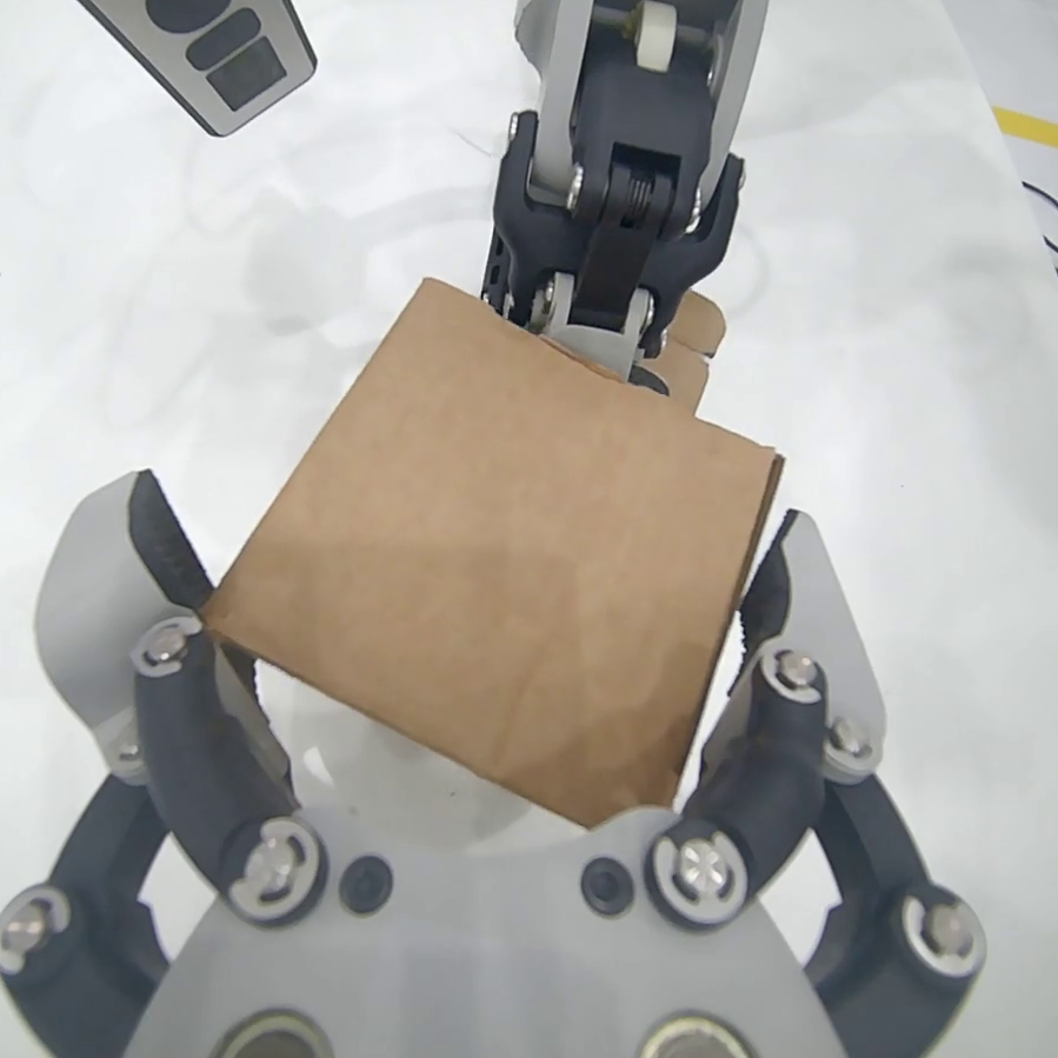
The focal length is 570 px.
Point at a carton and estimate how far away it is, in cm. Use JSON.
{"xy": [493, 670], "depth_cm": 8.9}
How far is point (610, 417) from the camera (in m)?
0.106
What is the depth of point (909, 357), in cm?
23.4
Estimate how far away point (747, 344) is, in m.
0.223
